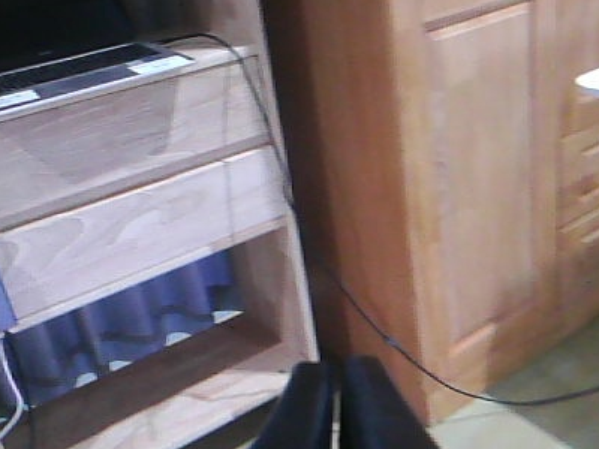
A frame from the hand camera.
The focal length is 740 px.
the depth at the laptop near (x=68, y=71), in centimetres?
That's 111.9 cm.
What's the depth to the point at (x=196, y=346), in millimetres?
About 1526 mm from the camera.
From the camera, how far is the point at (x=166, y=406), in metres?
Around 1.358 m.
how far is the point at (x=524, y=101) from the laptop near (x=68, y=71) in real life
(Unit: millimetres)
I get 778 mm.
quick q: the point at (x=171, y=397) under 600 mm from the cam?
no
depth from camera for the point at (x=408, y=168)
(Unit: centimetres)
Close to 121.8 cm.
